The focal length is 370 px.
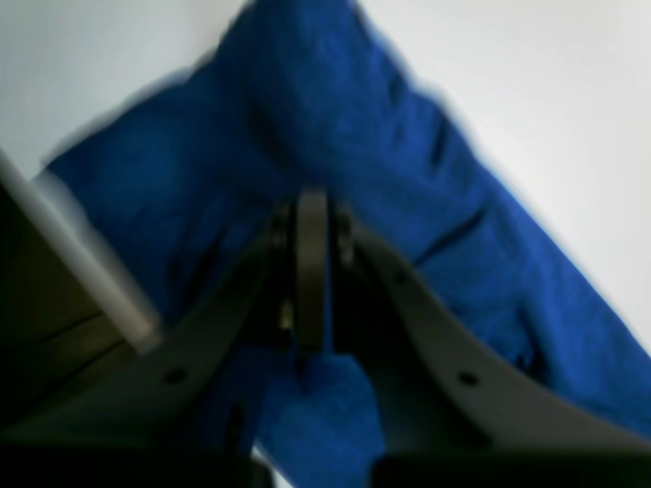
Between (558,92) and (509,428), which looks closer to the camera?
(509,428)

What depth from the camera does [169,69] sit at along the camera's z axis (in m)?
0.229

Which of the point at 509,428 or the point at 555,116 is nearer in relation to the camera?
the point at 509,428

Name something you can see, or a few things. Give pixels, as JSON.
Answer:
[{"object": "shirt", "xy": [359, 135]}]

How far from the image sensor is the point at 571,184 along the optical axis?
0.217 m

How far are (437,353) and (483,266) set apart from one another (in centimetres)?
14.5

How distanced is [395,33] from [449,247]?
0.430 feet

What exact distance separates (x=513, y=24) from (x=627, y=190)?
4.60 inches

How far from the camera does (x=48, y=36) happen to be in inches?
9.21

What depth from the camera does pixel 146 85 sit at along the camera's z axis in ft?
0.757

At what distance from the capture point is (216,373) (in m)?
0.059

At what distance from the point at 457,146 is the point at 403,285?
0.489 ft

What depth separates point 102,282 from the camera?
0.762ft

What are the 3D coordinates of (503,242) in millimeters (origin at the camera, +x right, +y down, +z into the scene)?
(93, -1, 195)

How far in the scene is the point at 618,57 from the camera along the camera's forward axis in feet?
0.703

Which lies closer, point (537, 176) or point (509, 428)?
point (509, 428)

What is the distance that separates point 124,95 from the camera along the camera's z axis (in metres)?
0.231

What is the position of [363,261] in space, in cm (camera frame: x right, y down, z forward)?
(0.9, 0.4, 9.1)
